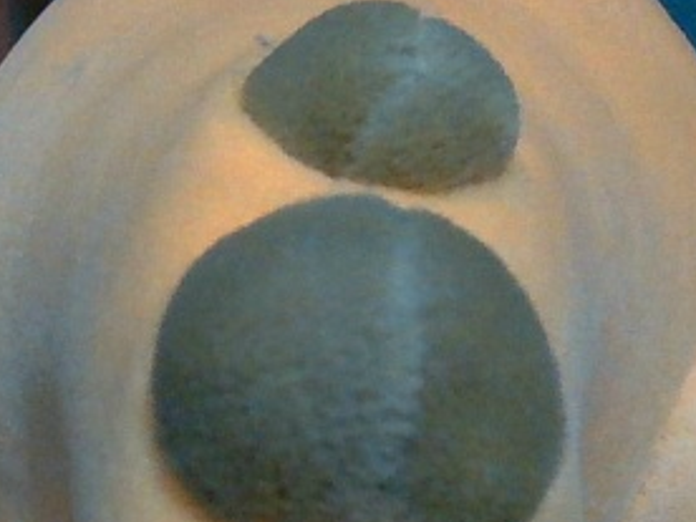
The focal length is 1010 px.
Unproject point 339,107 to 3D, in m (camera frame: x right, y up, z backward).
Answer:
(-0.001, 0.010, -0.066)

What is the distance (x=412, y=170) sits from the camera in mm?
67

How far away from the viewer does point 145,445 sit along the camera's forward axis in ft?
0.198

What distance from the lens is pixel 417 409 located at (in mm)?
56

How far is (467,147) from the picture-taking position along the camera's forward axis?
0.068 m

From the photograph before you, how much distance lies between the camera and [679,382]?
12.2cm

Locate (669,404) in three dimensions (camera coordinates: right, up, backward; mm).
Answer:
(36, -17, -121)

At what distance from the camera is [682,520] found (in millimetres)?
119

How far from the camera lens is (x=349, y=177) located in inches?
2.62

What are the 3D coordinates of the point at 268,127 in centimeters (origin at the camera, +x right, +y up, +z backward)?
(-0.5, 0.9, -6.9)

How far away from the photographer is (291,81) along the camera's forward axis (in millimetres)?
69

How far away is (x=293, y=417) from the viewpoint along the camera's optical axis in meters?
0.055
